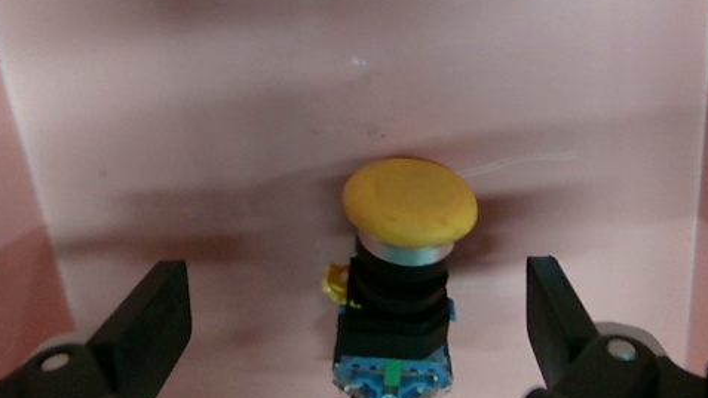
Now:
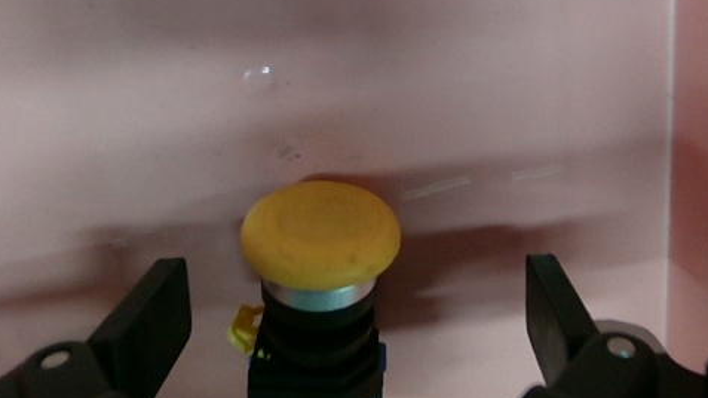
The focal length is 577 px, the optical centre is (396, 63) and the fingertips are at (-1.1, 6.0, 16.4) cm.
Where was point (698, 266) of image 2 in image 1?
out of view
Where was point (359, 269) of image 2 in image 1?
[446, 231]
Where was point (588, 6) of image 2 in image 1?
out of view
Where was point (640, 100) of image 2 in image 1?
[680, 71]
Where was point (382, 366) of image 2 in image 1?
[451, 317]
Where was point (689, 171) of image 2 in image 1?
out of view
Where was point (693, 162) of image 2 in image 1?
out of view
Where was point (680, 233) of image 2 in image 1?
out of view
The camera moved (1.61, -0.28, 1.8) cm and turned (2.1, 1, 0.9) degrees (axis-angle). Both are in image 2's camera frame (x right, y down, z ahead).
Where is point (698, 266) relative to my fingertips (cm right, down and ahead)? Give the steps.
In image 1: out of view, so can't triangulate
Depth: about 15.2 cm
Right of the camera = (x - centre x) * depth / focal length = (698 - 396) * 15.2 / 577 = 8.0 cm
Down from the camera = (y - centre y) * depth / focal length = (266 - 63) * 15.2 / 577 = 5.3 cm
Offset = (right, down, depth) - fingertips = (8.0, 5.3, 15.2) - (-1.1, 6.0, 16.4) = (9.1, -0.7, -1.2) cm
Would the fingertips close on that exact spot? no
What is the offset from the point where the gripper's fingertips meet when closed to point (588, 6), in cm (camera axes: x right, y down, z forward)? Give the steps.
In image 1: out of view, so can't triangulate
Depth: about 15.2 cm
Right of the camera = (x - centre x) * depth / focal length = (588 - 396) * 15.2 / 577 = 5.1 cm
Down from the camera = (y - centre y) * depth / focal length = (6 - 63) * 15.2 / 577 = -1.5 cm
Offset = (right, down, depth) - fingertips = (5.1, -1.5, 15.2) - (-1.1, 6.0, 16.4) = (6.2, -7.5, -1.2) cm
Would the fingertips close on that exact spot? no
